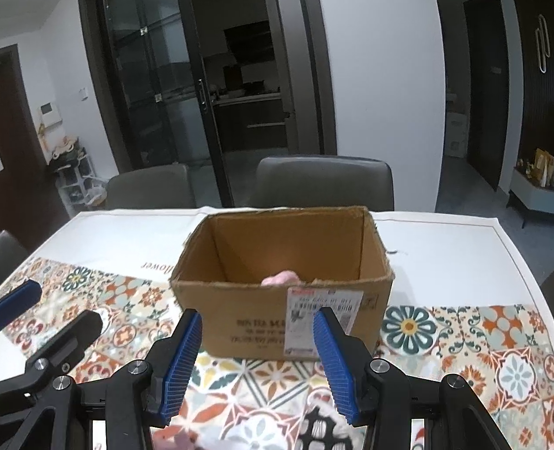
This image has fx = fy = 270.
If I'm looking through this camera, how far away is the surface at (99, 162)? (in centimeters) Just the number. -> 174.7
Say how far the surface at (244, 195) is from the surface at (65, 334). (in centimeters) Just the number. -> 227.6
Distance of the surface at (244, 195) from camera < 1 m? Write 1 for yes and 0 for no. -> 0
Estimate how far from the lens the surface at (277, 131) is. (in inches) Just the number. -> 128.4
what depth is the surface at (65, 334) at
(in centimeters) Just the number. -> 9.5
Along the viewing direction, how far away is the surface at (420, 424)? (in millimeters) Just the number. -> 219
